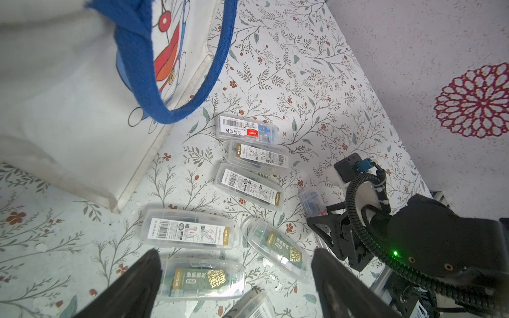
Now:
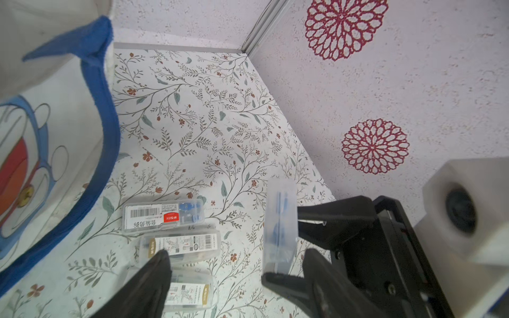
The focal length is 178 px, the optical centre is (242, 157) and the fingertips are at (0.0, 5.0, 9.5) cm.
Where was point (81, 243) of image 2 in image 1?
[190, 135]
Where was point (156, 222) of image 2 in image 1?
[241, 133]
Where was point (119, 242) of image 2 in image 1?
[214, 143]
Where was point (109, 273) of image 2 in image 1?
[208, 161]
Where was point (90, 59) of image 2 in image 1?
out of view
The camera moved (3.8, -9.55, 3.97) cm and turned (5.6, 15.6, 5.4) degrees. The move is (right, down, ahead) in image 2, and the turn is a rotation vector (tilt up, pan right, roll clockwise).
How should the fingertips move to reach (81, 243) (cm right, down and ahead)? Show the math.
Match in image 1: (190, 135)
Lens distortion: small, but non-square pixels can throw off triangulation
Estimated depth ~ 21.8 cm
Right of the camera ~ -19.7 cm
Down from the camera ~ 9.9 cm
From the fingertips = (right, down, depth) - fingertips = (-19.7, 9.9, 21.8) - (0.0, 5.0, 9.5) = (-19.7, 4.9, 12.3) cm
If I closed now, would that point be between the fingertips? no
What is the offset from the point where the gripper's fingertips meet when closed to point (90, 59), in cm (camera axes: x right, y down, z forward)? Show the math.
Match in image 1: out of view, so can't triangulate
Estimated depth ~ 11.1 cm
Right of the camera ~ -9.5 cm
Down from the camera ~ -5.8 cm
From the fingertips = (right, down, depth) - fingertips = (-9.5, -5.8, 11.1) - (0.0, 5.0, 9.5) = (-9.5, -10.8, 1.6) cm
If I closed now, would that point be between the fingertips? no
